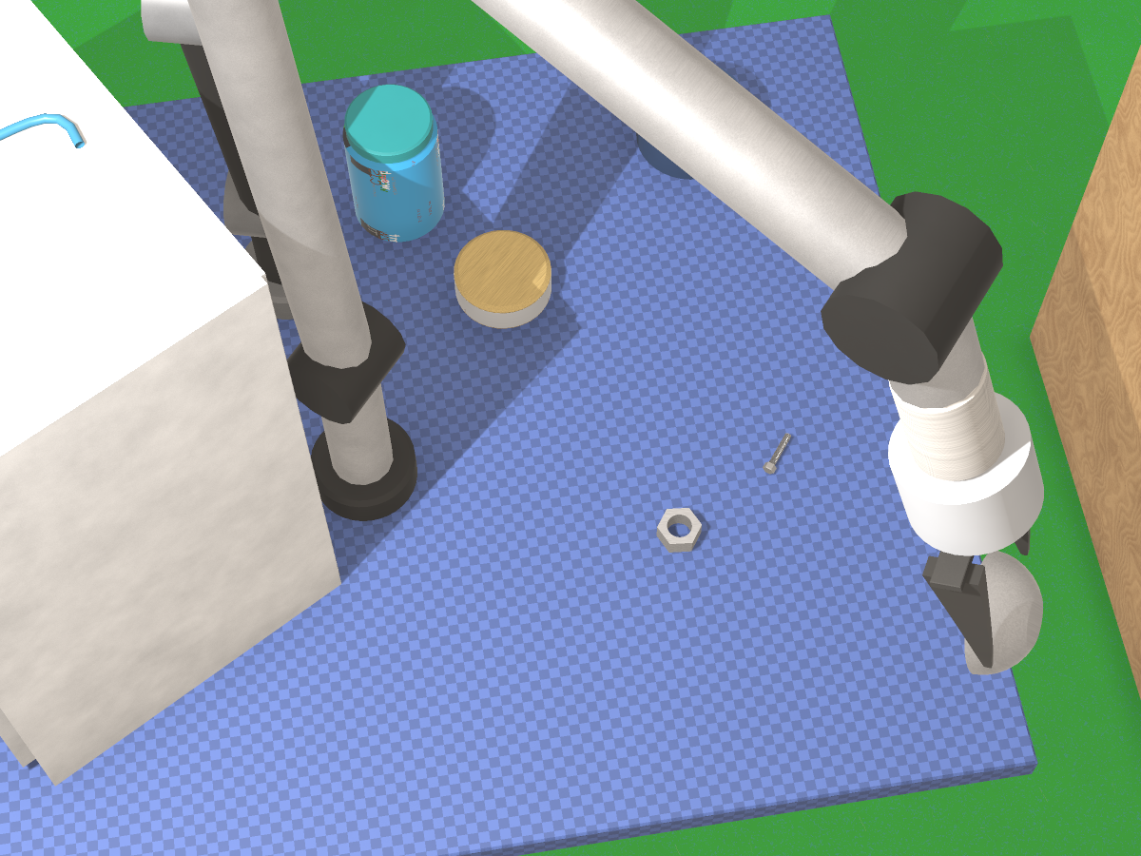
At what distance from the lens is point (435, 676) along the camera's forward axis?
1.677m

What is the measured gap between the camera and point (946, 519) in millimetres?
1161

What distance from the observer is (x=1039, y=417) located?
2604 mm

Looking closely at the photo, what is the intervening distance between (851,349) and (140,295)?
47.3 centimetres

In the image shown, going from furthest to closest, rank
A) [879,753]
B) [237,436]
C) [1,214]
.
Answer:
[879,753] → [237,436] → [1,214]

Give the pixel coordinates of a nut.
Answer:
(682, 518)

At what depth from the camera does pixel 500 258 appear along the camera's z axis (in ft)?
5.972

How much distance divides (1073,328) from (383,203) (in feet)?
3.335

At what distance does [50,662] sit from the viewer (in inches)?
58.22

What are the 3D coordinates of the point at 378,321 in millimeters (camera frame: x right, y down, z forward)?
(-144, -80, 1568)

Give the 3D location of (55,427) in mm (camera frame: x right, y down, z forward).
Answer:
(-311, 0, 1262)

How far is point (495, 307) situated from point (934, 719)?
1.662ft

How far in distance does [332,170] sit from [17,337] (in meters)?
0.659

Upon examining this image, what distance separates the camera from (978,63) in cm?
286.0

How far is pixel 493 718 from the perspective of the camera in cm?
166.0

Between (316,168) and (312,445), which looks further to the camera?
(312,445)

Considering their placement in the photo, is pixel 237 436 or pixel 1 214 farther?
pixel 237 436

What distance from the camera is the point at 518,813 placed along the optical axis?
162.4cm

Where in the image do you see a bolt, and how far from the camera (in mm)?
[776,456], 1761 mm
